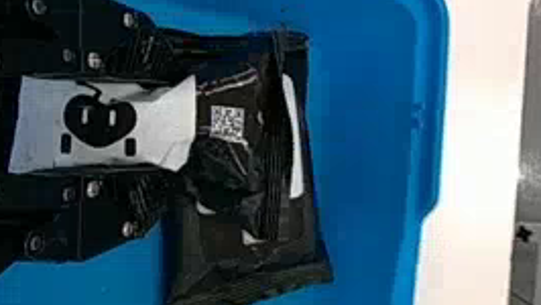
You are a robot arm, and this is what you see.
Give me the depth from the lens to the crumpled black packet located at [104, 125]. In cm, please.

~15.8 centimetres

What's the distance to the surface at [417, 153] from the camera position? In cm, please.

~22.1 centimetres

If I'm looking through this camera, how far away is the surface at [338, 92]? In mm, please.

~267 millimetres

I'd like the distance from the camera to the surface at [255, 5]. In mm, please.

~225 millimetres

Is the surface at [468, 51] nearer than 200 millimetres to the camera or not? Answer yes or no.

No

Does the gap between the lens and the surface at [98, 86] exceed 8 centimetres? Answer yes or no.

Yes

